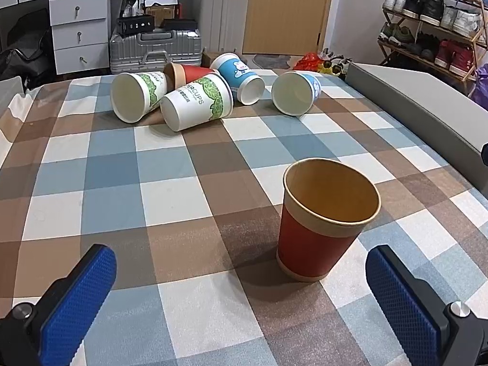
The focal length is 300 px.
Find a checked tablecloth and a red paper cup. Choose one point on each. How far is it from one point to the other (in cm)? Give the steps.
Checked tablecloth: at (145, 192), depth ≈ 29.0 cm
Red paper cup: at (320, 221), depth ≈ 17.3 cm
Gap across the image ≈ 14.6 cm
Depth gap = 29.0 - 17.3 = 11.7 cm
Straight-line distance = √(gap across the image² + depth gap²) = √(14.6² + 11.7²) = 18.7 cm
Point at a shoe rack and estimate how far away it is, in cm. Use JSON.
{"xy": [437, 15], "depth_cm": 110.4}
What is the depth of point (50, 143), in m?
0.336
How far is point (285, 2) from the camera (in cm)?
207.1
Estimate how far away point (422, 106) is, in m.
0.471
